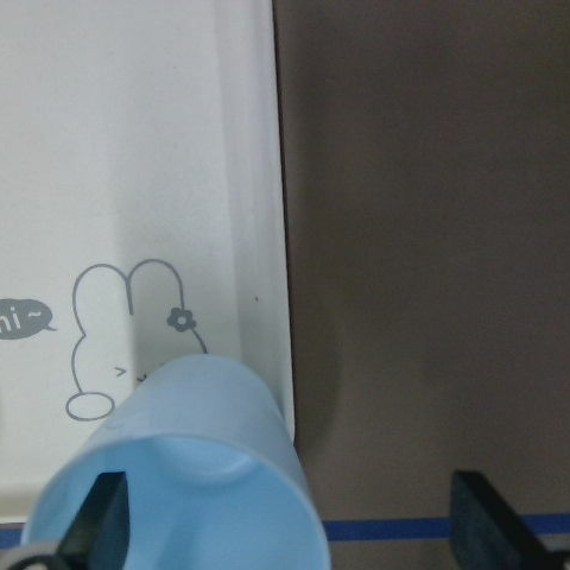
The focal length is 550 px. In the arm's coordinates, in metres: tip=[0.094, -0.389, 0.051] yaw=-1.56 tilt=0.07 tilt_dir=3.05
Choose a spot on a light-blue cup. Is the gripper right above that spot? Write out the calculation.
Light-blue cup: pixel (191, 475)
Going straight down, the gripper lands at: (295, 484)
Error right in the image ≈ -0.037 m
Error up in the image ≈ -0.025 m
Image right, in the arm's axes = (cos(yaw), sin(yaw)) = (cos(-1.56), sin(-1.56)) = (0.011, -1.000)
Image up, in the arm's axes = (-sin(yaw), cos(yaw)) = (1.000, 0.011)
Move = error right × image right + error up × image up = -0.037 × (0.011, -1.000) + (-0.025) × (1.000, 0.011) = (-0.025, 0.037) m
Target = tip + move = (0.094, -0.389) + (-0.025, 0.037) = (0.069, -0.352) m
Distance to move = √((-0.025)² + 0.037²) = 0.045 m
Lined up (within 0.02 m)? 0.045 ≥ 0.02, so no
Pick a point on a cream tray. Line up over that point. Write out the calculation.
Cream tray: pixel (49, 179)
Going straight down, the gripper lands at: (295, 484)
Error right in the image ≈ -0.085 m
Error up in the image ≈ 0.090 m
Image right, in the arm's axes = (cos(yaw), sin(yaw)) = (cos(-1.56), sin(-1.56)) = (0.011, -1.000)
Image up, in the arm's axes = (-sin(yaw), cos(yaw)) = (1.000, 0.011)
Move = error right × image right + error up × image up = -0.085 × (0.011, -1.000) + 0.090 × (1.000, 0.011) = (0.089, 0.086) m
Target = tip + move = (0.094, -0.389) + (0.089, 0.086) = (0.183, -0.303) m
Distance to move = √(0.089² + 0.086²) = 0.124 m
Lined up already (within 0.02 m)? 0.124 ≥ 0.02, so no
